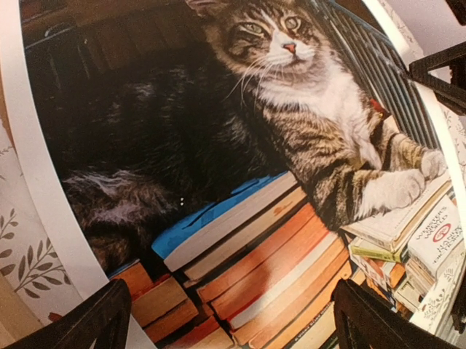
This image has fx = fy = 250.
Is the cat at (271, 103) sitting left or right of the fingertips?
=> The side of the gripper that the cat at (271, 103) is on is the right.
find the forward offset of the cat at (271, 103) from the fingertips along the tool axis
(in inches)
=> The fingertips would draw even with the cat at (271, 103) after a forward move of 3.2 in.
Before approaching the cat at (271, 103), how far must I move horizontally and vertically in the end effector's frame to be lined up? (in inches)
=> The in-plane displacement from the gripper axis to the cat at (271, 103) amounts to 0.9 in right and 2.5 in up.
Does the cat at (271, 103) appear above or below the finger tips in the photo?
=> In the photo, the cat at (271, 103) is above the finger tips.
